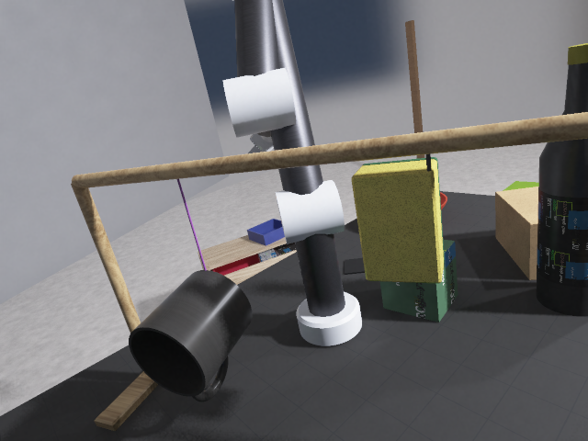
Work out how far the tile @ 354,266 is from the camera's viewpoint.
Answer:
0.675 m.
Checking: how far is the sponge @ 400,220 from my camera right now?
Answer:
0.287 m.
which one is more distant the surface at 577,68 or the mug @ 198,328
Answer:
The surface at 577,68.
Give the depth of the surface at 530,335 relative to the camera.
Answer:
0.444 m.
